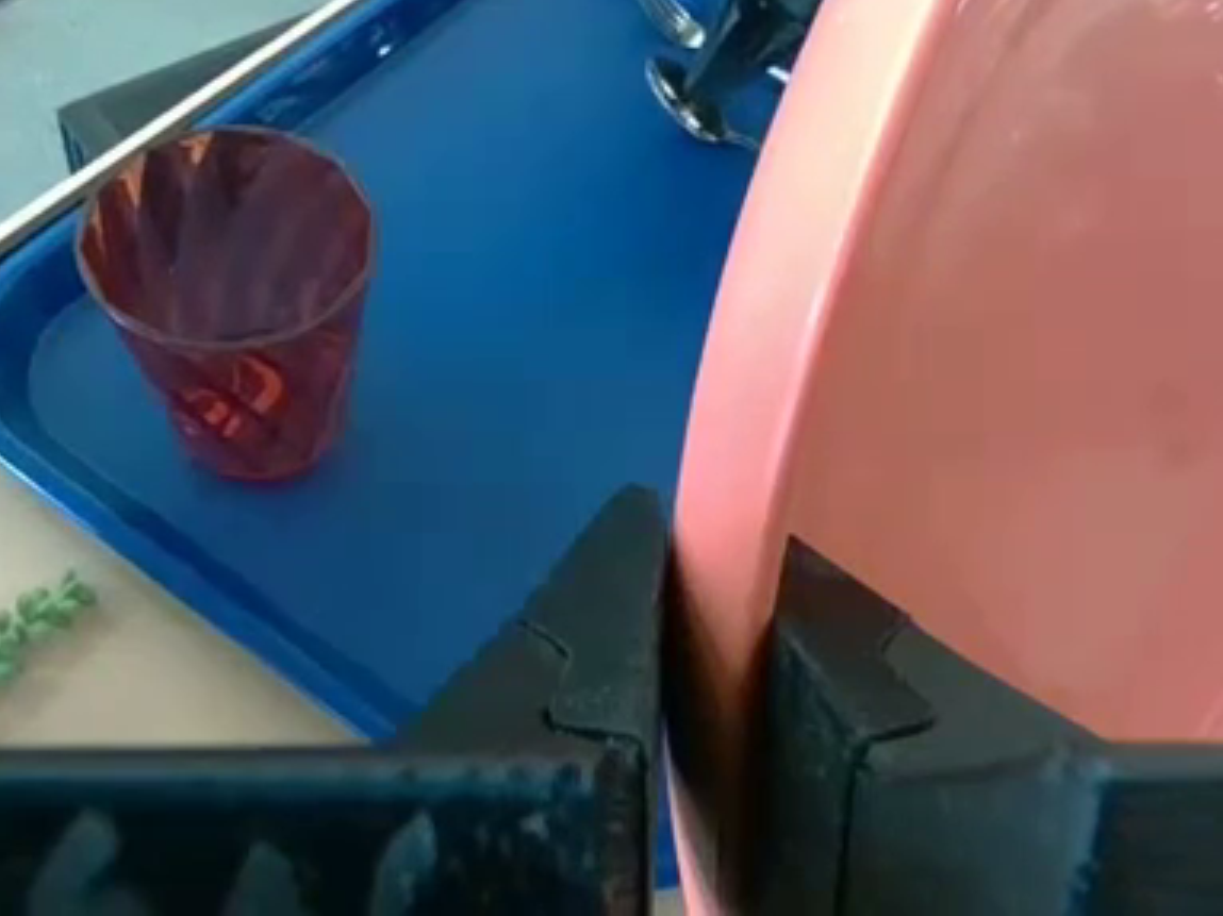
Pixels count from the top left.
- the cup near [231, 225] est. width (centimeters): 10
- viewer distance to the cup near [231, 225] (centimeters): 38
